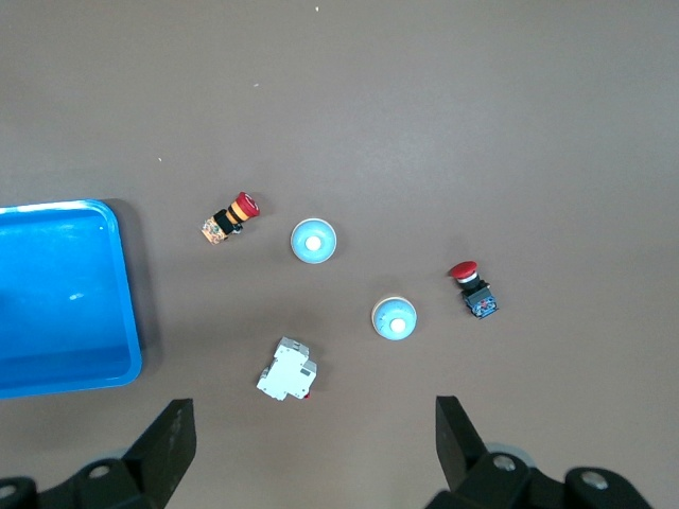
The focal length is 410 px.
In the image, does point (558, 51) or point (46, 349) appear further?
point (46, 349)

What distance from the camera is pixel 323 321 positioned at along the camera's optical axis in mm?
602

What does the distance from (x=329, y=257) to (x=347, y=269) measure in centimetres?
4.0

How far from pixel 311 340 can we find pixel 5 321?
44.0 centimetres

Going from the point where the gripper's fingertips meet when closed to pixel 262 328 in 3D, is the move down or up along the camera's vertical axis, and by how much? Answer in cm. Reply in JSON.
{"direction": "down", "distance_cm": 4.6}

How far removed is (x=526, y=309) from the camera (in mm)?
606

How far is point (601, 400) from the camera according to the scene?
0.630 meters

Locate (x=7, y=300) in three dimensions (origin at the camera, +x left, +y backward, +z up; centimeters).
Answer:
(47.7, -58.1, -6.4)

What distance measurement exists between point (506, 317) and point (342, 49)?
1.463ft

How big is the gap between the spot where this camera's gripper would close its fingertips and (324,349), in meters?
0.451

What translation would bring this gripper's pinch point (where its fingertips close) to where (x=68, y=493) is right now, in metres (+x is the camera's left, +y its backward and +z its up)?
(0.055, 0.065, 0.002)

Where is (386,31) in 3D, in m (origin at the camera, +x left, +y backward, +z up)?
(-0.060, -0.545, 0.300)

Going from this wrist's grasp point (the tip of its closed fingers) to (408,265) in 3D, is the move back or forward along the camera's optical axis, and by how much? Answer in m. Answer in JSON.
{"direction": "forward", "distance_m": 0.429}

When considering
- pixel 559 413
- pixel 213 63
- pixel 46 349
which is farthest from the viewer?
pixel 559 413

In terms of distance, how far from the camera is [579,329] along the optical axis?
61.2cm

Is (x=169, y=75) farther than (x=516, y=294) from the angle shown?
No

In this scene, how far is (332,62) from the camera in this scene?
1.800ft

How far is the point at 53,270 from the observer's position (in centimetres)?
57.8

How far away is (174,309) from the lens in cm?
59.3

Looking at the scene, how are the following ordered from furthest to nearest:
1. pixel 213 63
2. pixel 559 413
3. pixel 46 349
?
pixel 559 413
pixel 46 349
pixel 213 63

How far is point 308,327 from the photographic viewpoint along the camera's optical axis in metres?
0.602

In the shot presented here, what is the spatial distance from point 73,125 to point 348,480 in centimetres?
65.5

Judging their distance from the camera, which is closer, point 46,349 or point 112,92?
point 112,92

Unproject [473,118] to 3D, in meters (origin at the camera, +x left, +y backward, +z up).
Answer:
(-0.182, -0.564, 0.190)

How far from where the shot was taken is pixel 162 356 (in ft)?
1.976

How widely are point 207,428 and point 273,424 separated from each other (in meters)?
0.100

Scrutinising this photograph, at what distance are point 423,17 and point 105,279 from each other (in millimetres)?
569
